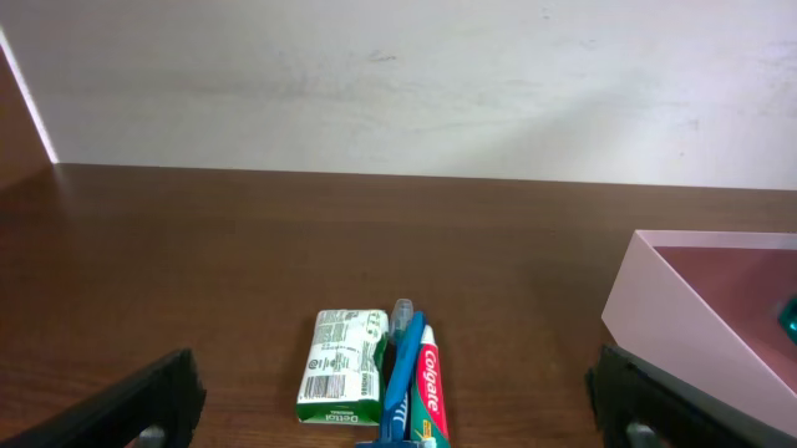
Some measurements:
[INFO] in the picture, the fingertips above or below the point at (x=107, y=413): Above
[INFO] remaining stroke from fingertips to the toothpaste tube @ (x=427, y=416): 4 in
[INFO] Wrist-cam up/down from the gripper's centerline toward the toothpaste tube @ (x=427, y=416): Down
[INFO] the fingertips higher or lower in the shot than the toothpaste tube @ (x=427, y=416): Higher
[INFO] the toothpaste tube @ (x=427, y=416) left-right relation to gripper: Right
